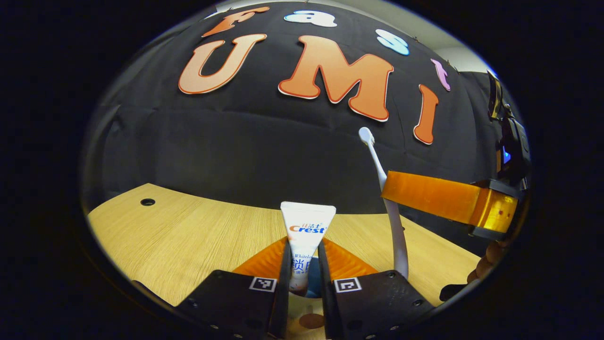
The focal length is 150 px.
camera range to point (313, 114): 17.4 inches.
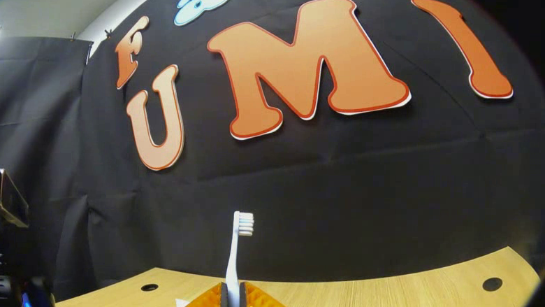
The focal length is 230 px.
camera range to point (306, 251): 18.0 inches.
